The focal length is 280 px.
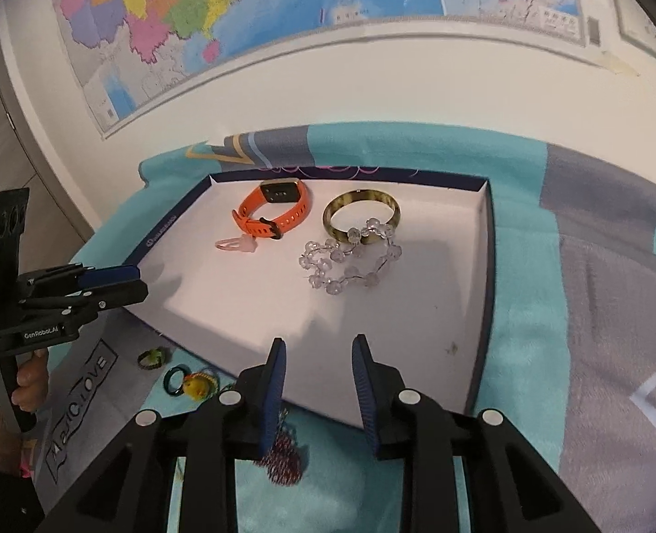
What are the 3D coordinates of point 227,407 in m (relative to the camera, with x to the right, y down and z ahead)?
(-0.029, 0.040, 0.069)

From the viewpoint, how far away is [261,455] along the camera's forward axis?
6.3 cm

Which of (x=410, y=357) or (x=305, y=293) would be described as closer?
(x=410, y=357)

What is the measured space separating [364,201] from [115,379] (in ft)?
0.874

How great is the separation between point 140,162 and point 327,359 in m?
0.590

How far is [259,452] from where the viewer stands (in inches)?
2.45

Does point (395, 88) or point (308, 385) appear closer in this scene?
point (308, 385)

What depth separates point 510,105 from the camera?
18.7 centimetres

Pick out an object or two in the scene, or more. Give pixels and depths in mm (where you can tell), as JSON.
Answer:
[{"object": "large coloured map", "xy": [206, 20]}, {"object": "blanket", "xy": [521, 281], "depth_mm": 152}]

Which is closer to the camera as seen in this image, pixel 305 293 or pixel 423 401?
pixel 423 401

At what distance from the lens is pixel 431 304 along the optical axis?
159mm

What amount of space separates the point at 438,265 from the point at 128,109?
61.8 cm

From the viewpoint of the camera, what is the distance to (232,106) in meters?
0.323

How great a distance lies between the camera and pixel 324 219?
22.0 centimetres

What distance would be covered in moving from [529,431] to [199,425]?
0.476 ft

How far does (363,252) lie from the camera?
0.196 meters

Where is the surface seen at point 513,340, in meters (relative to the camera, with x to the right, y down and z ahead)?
(0.106, 0.041, 0.130)

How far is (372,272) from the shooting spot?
183mm
